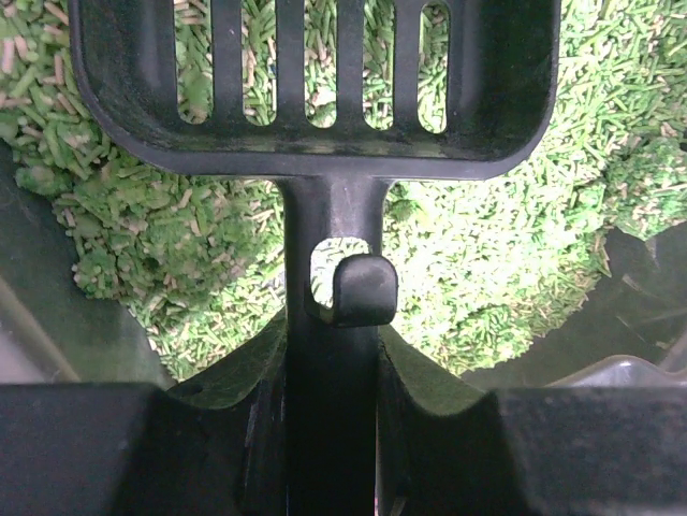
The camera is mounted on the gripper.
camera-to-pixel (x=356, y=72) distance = 106mm
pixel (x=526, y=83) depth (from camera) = 101mm
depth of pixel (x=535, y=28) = 99mm
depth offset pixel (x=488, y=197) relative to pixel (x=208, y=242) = 36mm
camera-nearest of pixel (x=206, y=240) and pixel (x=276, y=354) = pixel (x=276, y=354)
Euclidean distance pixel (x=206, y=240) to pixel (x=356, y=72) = 68mm
